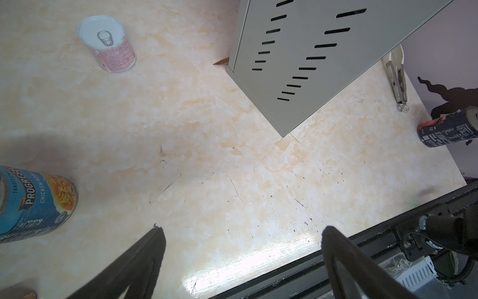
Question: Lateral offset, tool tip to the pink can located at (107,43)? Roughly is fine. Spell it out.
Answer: left by twenty-four centimetres

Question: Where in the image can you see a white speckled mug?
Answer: no white speckled mug in view

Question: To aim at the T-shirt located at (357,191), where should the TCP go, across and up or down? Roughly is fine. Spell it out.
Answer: not visible

